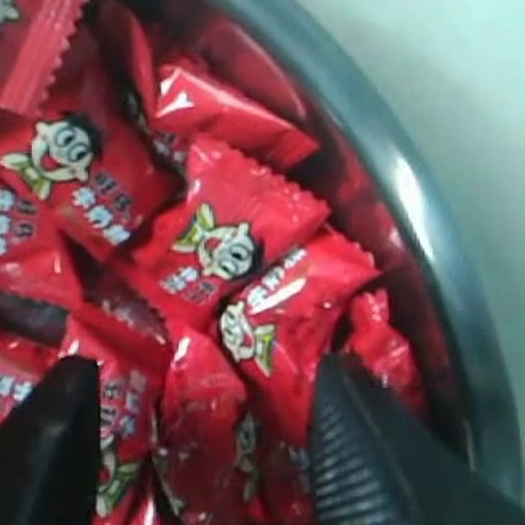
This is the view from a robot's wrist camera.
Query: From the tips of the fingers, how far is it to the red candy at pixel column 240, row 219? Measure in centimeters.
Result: 3.5
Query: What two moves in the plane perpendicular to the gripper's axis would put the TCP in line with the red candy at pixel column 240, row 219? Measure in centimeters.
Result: 0.6 to the right; 2.0 up
